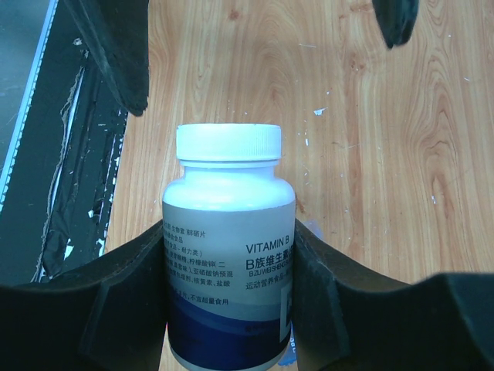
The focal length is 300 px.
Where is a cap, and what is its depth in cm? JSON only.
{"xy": [201, 142], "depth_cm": 9.7}
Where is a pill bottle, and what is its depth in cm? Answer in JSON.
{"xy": [228, 212], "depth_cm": 9.2}
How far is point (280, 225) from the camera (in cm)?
10.0
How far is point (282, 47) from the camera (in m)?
0.380
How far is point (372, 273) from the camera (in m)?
0.078
